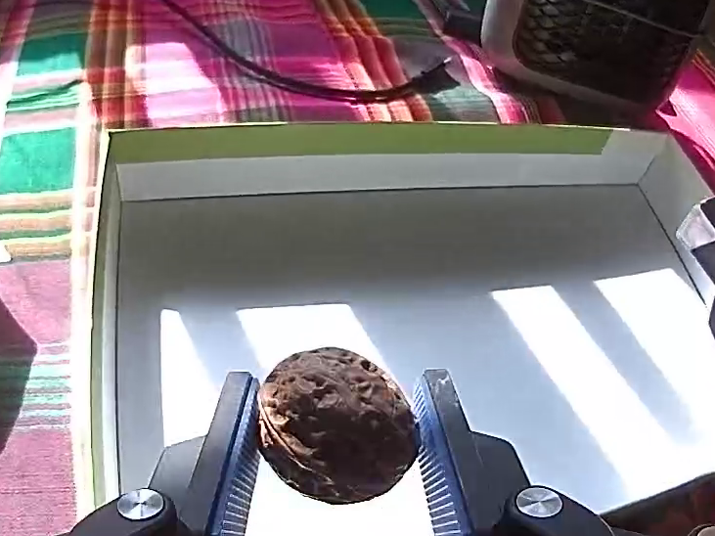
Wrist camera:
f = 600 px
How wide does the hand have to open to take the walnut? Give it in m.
0.027
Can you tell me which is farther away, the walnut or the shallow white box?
shallow white box
